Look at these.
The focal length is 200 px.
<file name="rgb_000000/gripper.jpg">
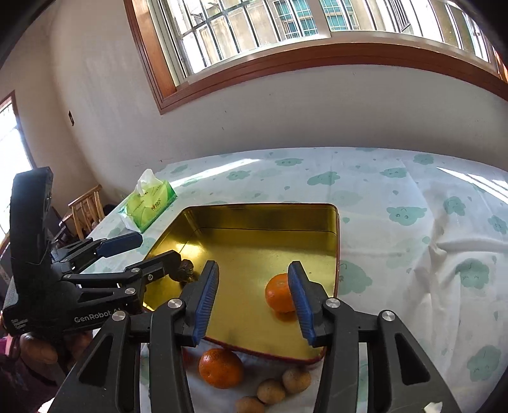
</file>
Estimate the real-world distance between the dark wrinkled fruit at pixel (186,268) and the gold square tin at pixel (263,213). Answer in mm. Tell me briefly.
127 mm
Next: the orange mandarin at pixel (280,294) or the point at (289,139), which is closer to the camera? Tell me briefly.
Looks like the orange mandarin at pixel (280,294).
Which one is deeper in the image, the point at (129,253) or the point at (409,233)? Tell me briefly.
The point at (129,253) is the farther one.
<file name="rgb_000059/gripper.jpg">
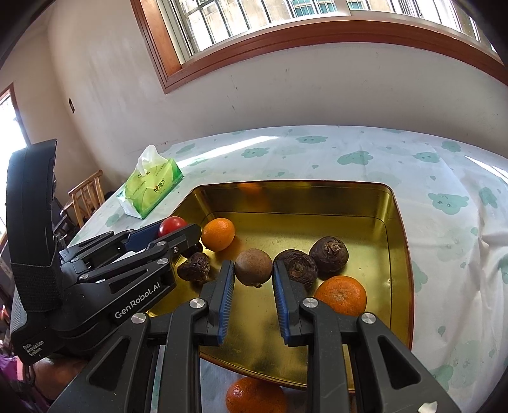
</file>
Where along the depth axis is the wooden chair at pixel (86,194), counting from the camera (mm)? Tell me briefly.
The wooden chair at pixel (86,194) sits about 946 mm away.
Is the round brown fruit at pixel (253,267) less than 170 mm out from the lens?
Yes
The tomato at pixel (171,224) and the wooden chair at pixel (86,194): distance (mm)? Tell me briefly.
About 1318 mm apart.
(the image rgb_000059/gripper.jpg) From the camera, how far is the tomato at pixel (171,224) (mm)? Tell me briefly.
Roughly 160 mm from the viewpoint.
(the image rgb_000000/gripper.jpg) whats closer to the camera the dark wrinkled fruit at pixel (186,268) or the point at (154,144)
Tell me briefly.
Pretty sure it's the dark wrinkled fruit at pixel (186,268).
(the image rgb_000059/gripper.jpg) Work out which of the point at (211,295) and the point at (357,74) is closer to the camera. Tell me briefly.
That's the point at (211,295).
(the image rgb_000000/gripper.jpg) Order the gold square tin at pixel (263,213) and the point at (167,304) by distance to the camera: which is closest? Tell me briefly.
The point at (167,304) sits closer.
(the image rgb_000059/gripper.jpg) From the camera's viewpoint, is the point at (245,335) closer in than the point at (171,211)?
Yes
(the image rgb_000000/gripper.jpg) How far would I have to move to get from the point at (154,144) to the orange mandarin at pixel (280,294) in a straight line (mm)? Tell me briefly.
They're about 1083 mm apart.
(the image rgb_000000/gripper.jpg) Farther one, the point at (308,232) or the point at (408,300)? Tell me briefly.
Looks like the point at (308,232).
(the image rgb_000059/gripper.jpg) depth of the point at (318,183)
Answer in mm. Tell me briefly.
187 mm.
